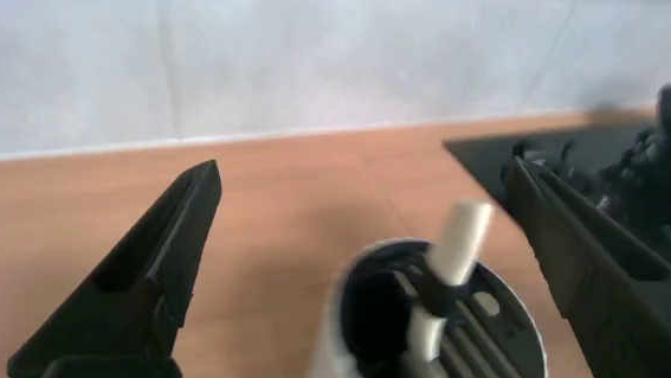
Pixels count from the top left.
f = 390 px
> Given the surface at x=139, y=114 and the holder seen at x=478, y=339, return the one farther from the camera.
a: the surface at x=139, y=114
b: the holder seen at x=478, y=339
a: the surface at x=139, y=114
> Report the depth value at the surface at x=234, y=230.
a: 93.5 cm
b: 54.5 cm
b: 54.5 cm
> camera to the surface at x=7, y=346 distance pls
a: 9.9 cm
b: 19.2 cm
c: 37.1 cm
c: 37.1 cm
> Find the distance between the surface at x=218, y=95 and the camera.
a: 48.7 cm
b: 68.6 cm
b: 68.6 cm
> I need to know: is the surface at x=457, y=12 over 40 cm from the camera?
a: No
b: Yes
b: Yes
